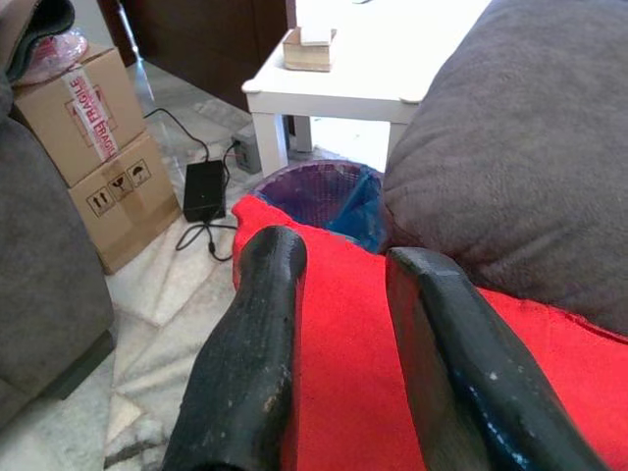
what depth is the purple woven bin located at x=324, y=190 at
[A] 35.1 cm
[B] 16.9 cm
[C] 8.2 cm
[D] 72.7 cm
[D] 72.7 cm
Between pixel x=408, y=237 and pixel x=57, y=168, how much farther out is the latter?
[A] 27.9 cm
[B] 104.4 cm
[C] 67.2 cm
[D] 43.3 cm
[D] 43.3 cm
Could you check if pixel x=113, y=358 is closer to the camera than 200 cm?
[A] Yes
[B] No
[A] Yes
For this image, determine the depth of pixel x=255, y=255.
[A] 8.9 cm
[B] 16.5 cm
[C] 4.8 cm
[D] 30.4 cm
[A] 8.9 cm
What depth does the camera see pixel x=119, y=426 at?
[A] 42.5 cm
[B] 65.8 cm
[B] 65.8 cm
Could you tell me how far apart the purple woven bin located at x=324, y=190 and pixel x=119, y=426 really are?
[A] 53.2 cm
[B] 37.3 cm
[A] 53.2 cm
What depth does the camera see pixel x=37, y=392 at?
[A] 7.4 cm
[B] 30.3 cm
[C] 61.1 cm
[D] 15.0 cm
[C] 61.1 cm
